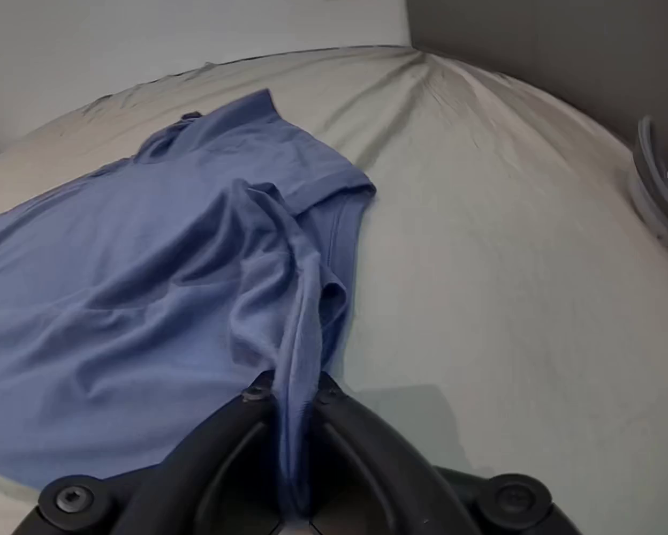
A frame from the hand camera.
Nearer to camera: pixel (518, 352), or pixel (355, 109)?
Answer:
Pixel (518, 352).
Which is further into the scene, pixel (395, 400) or pixel (276, 44)?
Answer:
Pixel (276, 44).
Work out how far pixel (70, 304) is from the camera's viewpoint. I need it in cm.
Answer:
15.0 cm.
